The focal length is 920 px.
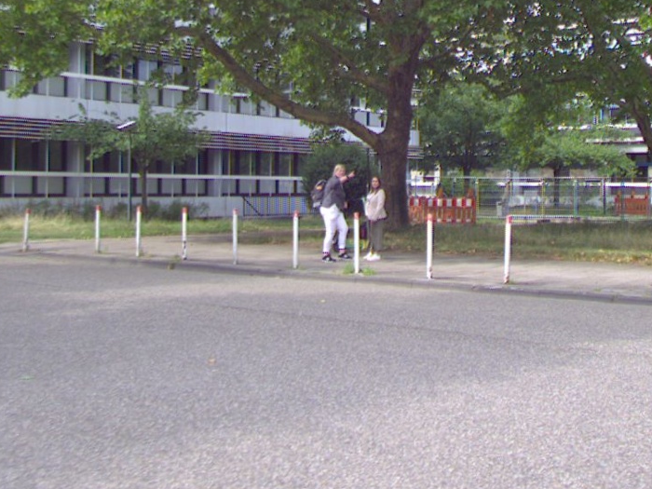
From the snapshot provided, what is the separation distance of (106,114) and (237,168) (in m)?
8.35

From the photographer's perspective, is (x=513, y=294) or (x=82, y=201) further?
(x=82, y=201)

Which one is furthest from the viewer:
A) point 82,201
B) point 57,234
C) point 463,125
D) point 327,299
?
point 463,125

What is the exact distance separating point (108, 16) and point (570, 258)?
37.7ft

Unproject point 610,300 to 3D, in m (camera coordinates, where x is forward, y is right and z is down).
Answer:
(11.41, 3.51, 0.65)

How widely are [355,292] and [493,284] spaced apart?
79.3 inches

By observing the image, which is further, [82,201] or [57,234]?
[82,201]

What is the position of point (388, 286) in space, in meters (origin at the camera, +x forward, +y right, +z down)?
(13.16, 0.89, 0.56)

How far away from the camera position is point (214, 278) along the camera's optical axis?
14.0 meters

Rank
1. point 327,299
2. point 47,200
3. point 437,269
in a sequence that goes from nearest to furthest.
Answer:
1. point 327,299
2. point 437,269
3. point 47,200

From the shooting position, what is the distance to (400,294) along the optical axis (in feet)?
39.2

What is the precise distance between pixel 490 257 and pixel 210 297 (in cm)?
727

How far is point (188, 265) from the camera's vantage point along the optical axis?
16.4 m

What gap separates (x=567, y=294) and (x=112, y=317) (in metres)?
5.86

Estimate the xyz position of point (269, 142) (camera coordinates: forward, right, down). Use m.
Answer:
(45.66, -2.78, -4.89)

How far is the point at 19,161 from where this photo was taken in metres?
38.0

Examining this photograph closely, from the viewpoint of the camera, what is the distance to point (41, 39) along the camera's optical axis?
20.8 m

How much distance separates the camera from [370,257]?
55.8 ft

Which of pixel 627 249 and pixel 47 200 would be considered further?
pixel 47 200

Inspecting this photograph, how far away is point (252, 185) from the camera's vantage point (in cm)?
4389

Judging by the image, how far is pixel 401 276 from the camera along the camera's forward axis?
1370 centimetres

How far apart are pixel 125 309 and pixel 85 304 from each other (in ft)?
2.65

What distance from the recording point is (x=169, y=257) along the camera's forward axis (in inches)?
664
